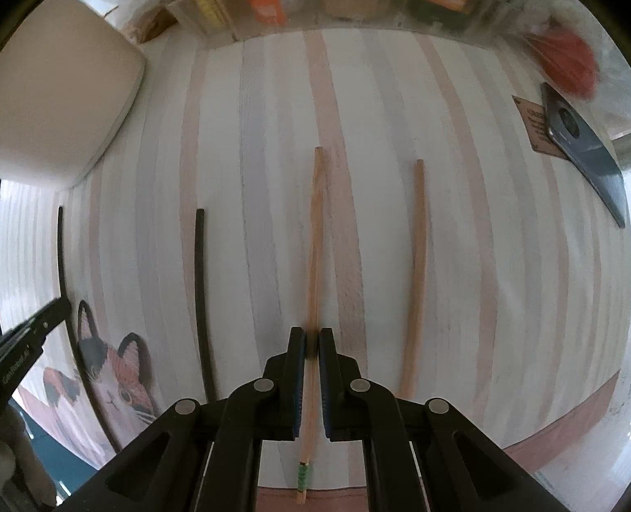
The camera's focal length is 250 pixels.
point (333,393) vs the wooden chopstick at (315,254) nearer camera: Point (333,393)
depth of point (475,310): 4.8 in
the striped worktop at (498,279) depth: 4.8 in
